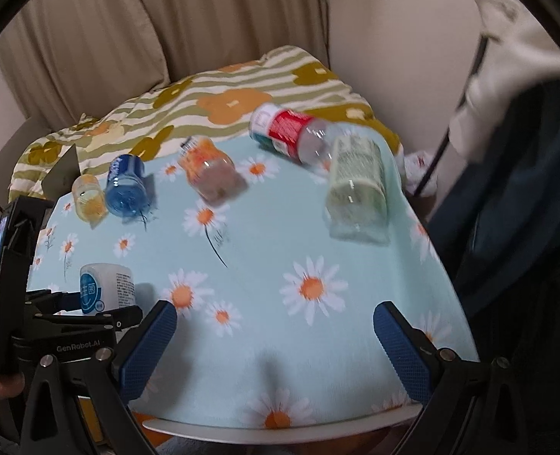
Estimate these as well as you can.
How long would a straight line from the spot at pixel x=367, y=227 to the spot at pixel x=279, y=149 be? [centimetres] Around 15.7 centimetres, point to point.
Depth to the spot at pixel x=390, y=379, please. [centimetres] Looks like 15.7 centimetres.
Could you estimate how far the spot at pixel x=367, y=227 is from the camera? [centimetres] Around 23.7 centimetres.
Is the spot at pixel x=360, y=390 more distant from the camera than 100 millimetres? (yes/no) Yes.
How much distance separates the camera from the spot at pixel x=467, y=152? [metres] It's about 0.150 metres away.
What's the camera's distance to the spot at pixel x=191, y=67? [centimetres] 117.0 centimetres from the camera.
